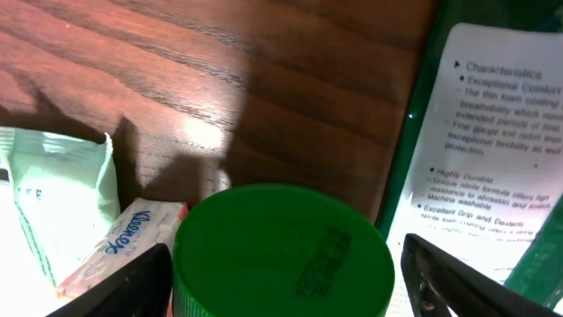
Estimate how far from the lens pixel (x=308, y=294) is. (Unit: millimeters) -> Looks like 74 millimeters.
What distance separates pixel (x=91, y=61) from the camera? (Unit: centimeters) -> Maybe 10.7 centimeters.
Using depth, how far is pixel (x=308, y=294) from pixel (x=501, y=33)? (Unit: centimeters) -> Roughly 9.3 centimeters in a straight line.
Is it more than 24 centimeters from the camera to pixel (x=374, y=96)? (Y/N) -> N.
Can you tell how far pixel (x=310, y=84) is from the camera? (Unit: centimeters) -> 10.3 centimeters from the camera.
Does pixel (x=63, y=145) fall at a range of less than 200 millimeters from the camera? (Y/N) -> Y.
